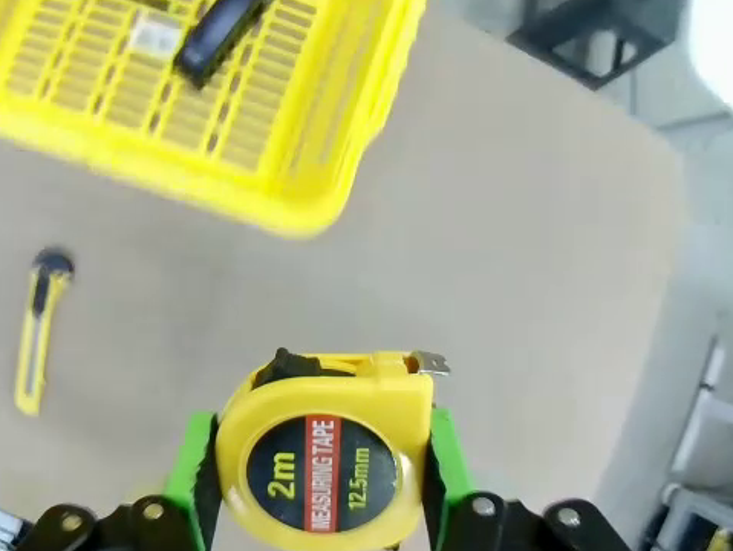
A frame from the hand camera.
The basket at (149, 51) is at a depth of 43.0 centimetres.
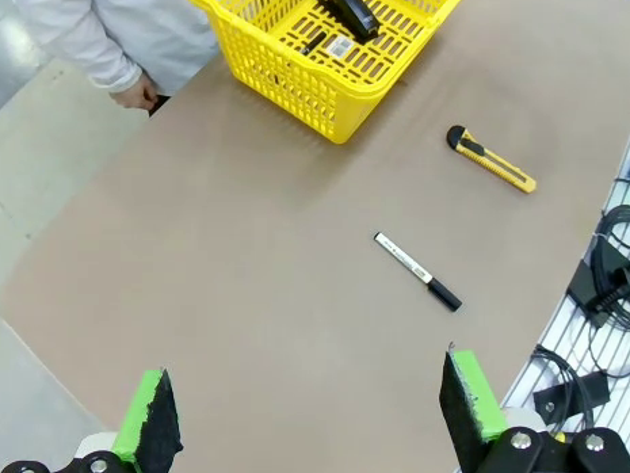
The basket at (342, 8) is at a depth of 66.5 centimetres.
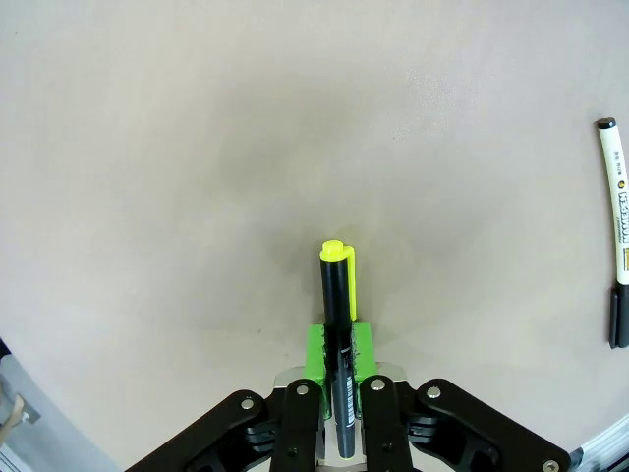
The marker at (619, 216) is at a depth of 12.9 centimetres.
